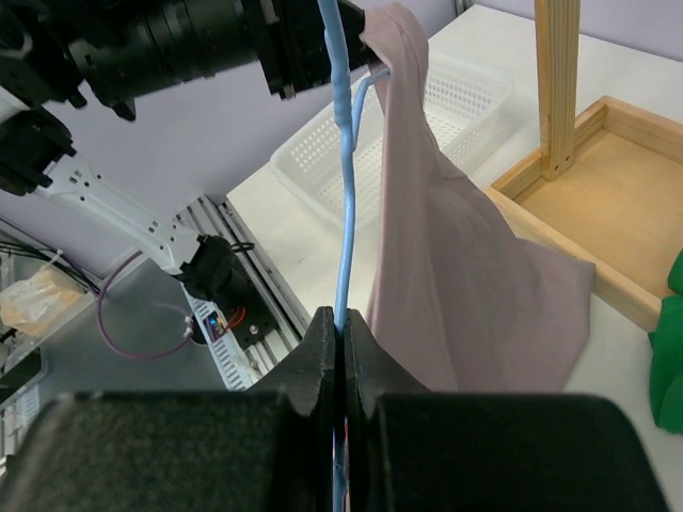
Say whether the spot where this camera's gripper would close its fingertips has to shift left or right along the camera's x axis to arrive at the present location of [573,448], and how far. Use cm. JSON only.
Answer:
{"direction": "right", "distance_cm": 1.9}

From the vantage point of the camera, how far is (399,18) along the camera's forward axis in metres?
0.288

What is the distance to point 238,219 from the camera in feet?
2.787

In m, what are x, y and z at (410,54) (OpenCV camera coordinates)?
(0.043, -0.138, 0.278)

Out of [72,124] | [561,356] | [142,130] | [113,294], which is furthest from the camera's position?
[113,294]

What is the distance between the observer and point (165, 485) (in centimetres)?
2.9

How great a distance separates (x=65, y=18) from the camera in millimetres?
228

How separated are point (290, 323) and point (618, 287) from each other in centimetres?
44.2

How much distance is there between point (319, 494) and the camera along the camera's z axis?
66 millimetres

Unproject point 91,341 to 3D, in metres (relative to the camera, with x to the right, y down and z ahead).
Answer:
(-0.491, 0.157, 0.799)

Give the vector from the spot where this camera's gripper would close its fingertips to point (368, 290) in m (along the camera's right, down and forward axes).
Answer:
(0.036, 0.026, 0.485)

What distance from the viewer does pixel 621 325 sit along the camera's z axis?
18.99 inches

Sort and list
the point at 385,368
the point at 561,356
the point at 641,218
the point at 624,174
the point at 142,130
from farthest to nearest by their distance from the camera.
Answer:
1. the point at 142,130
2. the point at 624,174
3. the point at 641,218
4. the point at 561,356
5. the point at 385,368

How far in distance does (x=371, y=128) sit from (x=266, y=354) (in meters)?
0.456

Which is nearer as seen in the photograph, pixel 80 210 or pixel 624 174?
pixel 80 210

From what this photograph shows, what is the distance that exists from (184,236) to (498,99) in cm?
48.9

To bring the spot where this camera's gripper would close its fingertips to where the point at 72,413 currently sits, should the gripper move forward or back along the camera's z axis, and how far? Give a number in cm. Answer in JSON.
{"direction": "back", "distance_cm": 11.6}

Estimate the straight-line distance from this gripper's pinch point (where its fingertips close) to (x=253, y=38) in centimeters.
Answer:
18.9

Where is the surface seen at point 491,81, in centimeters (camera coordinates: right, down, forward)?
(22.4, -27.5, 63.7)

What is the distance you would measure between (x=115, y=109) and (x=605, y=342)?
53.7 centimetres

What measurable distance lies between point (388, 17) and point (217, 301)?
0.500m

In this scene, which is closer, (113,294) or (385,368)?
(385,368)

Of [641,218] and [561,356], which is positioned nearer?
[561,356]

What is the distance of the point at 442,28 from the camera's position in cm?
92.3

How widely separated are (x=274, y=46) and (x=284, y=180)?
42.3 cm

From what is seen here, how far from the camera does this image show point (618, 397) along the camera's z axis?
17.58 inches

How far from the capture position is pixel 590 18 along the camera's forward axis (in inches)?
28.75
